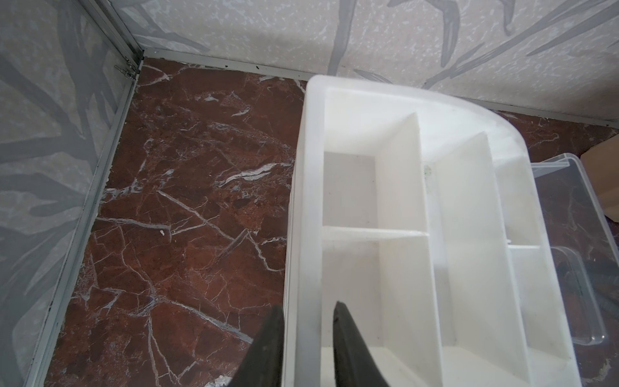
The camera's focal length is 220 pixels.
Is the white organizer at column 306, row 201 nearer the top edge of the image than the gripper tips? yes
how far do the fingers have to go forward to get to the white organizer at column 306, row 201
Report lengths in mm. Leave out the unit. 16
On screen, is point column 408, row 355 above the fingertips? no
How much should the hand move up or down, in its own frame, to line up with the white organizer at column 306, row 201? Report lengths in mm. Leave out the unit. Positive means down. -45
